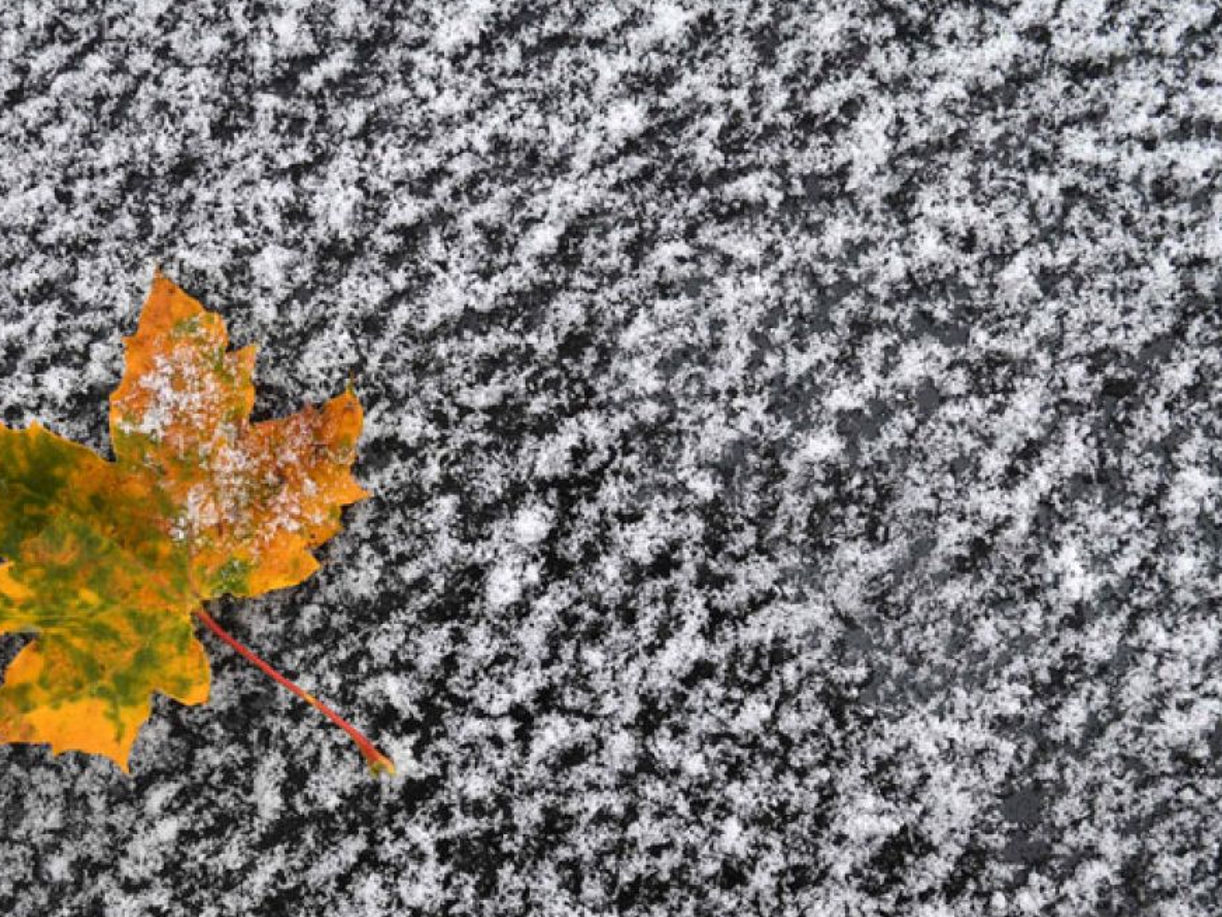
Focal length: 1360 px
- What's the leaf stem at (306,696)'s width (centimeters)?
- 0.2 centimeters
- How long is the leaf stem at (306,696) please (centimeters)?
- 4.9 centimeters
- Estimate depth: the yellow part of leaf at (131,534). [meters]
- 0.250 meters
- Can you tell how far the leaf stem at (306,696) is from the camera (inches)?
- 10.2 inches
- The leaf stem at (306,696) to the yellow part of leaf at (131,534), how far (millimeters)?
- 45 millimeters
